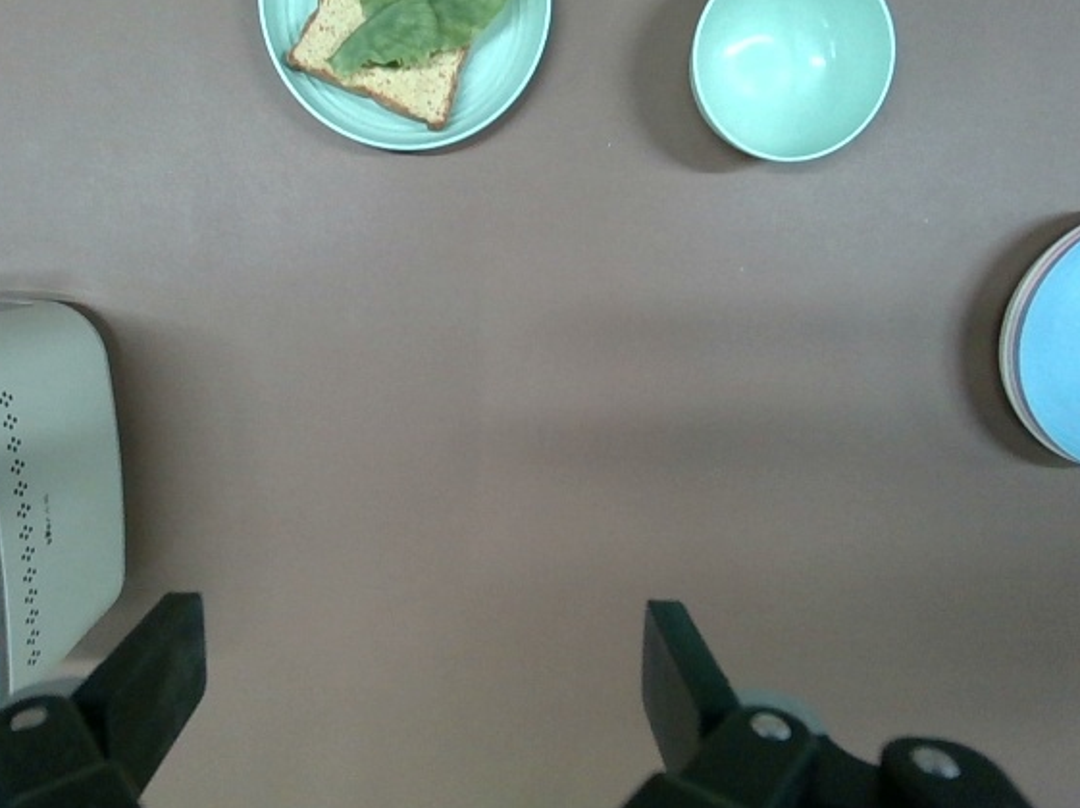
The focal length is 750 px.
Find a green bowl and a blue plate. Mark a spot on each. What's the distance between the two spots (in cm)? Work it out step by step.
Green bowl: at (794, 43), depth ≈ 52.2 cm
Blue plate: at (501, 62), depth ≈ 52.0 cm
Difference in the image plane ≈ 20.7 cm
Depth difference = 52.2 − 52.0 = 0.2 cm
Total distance = √(difference in the image plane² + depth difference²) = √(20.7² + 0.2²) = 20.7 cm
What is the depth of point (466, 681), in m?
0.601
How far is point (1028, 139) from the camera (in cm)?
54.7
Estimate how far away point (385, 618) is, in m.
0.591
